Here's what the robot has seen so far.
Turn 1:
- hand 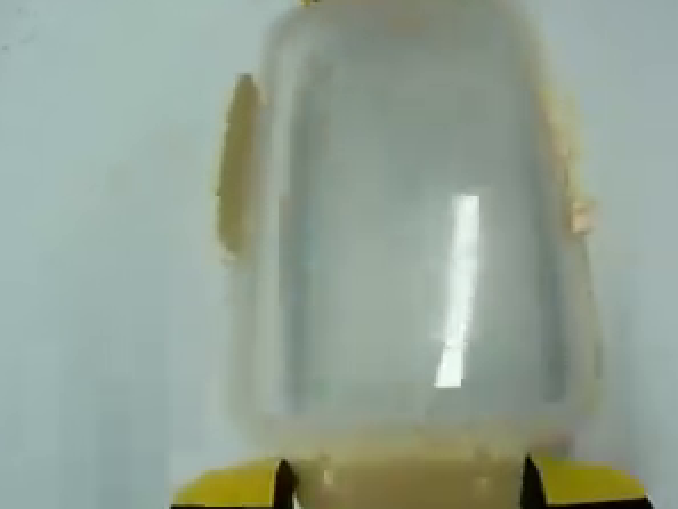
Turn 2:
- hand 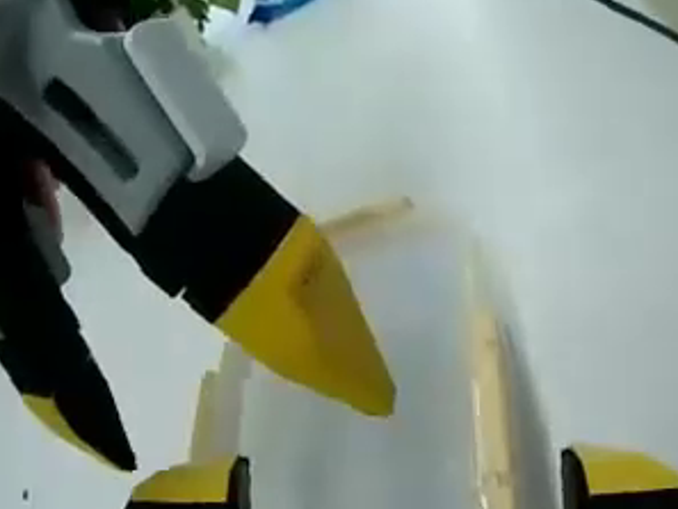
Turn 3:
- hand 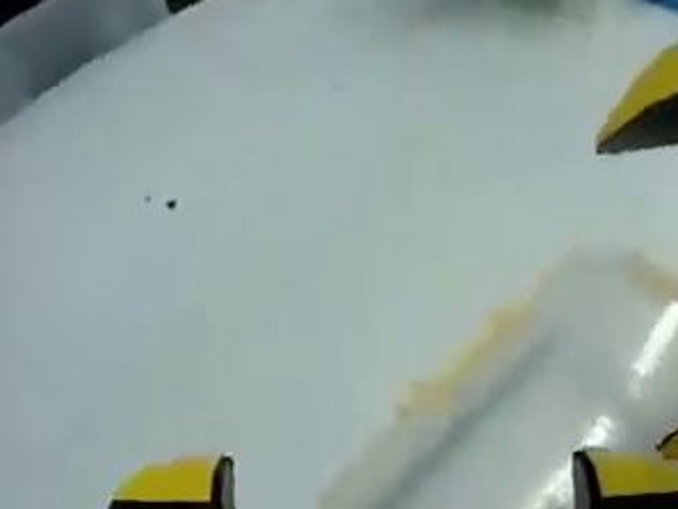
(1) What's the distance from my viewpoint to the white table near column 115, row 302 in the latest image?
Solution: Close to 0.350 m.
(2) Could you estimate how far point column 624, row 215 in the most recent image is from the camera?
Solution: Estimated at 0.295 m.
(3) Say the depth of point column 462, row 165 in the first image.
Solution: Roughly 0.184 m.
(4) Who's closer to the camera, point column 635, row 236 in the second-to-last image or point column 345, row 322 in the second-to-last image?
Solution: The closer one is point column 345, row 322 in the second-to-last image.
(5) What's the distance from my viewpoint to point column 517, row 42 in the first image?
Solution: Close to 0.194 m.
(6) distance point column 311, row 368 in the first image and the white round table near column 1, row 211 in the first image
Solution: Straight line: 0.255 m.
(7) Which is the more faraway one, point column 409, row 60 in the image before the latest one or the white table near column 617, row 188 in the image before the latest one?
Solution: point column 409, row 60 in the image before the latest one
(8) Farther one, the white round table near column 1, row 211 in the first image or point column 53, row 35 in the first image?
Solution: Point column 53, row 35 in the first image is deeper.
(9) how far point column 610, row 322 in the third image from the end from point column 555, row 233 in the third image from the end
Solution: Somewhere around 0.041 m.
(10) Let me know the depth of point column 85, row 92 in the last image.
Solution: Depth: 0.689 m.
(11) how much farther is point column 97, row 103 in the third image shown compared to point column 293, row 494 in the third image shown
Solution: It's 0.403 m deeper.
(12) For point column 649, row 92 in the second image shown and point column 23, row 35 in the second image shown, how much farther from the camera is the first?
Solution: 0.170 m more distance.
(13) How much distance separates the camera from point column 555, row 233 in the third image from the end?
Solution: Close to 0.168 m.
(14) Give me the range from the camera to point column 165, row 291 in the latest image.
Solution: I'd estimate 0.346 m.
